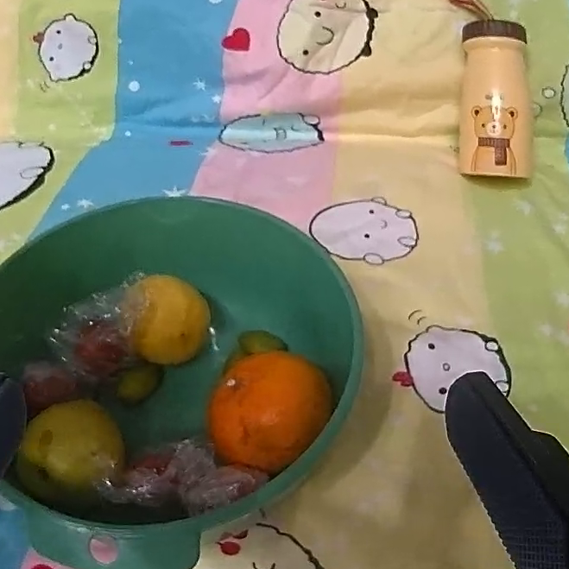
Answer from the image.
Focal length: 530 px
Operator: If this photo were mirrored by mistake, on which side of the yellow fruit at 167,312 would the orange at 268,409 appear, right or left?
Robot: left
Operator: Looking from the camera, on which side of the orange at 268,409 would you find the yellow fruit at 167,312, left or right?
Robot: left
